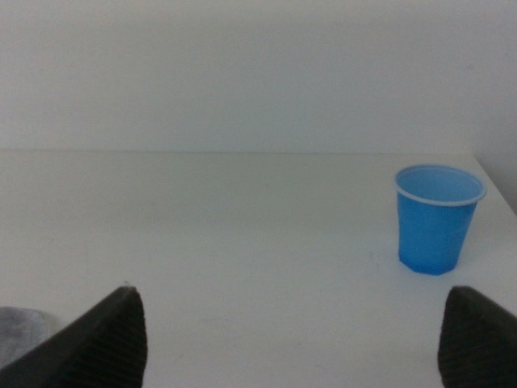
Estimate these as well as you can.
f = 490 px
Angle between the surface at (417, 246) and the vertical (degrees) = 10
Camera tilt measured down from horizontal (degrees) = 27
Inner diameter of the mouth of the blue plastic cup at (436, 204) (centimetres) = 6.0
